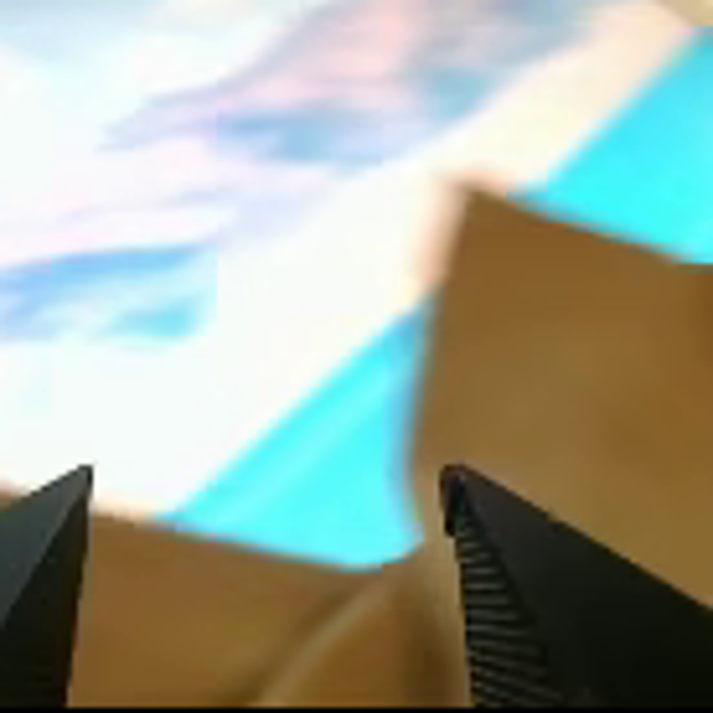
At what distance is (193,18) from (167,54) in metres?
0.025

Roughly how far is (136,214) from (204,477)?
0.348 ft

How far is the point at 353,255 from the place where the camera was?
0.450 meters

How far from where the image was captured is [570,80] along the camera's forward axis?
536 mm

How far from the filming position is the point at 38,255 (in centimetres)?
41.5

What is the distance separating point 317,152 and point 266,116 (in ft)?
0.083

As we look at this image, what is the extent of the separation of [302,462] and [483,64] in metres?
0.216

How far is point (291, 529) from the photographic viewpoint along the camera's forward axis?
0.382m

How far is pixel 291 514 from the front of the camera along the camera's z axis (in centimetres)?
38.6

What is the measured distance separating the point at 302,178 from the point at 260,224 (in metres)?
0.030

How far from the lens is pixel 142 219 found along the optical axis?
1.426ft

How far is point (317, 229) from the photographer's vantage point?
0.452m

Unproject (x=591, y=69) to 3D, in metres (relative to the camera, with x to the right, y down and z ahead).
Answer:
(0.102, -0.125, 0.544)

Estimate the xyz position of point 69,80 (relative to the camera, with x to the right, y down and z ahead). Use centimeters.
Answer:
(-10.9, -10.5, 46.3)

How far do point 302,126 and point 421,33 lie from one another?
0.275 ft

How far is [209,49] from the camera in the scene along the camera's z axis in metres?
0.490

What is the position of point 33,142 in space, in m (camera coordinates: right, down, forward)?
(-0.117, -0.078, 0.442)

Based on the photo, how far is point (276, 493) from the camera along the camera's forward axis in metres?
0.387
